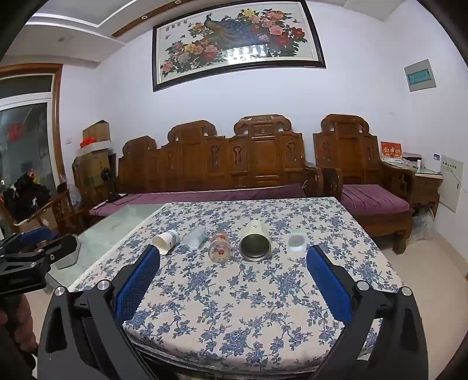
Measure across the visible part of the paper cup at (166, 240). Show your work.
Real size ≈ 6.1 cm
Endpoints: (161, 233), (172, 248)
Size in pixels = √((172 - 161)² + (248 - 233)²) = 19 px
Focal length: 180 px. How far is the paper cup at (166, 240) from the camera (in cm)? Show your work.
Depth = focal length · real size / size in pixels = 180 · 6.1 / 19 = 57.8 cm
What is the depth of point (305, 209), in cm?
79.4
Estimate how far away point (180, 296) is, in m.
0.38
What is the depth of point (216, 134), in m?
1.65
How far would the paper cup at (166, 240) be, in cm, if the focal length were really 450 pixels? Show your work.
Depth = focal length · real size / size in pixels = 450 · 6.1 / 19 = 144.5 cm
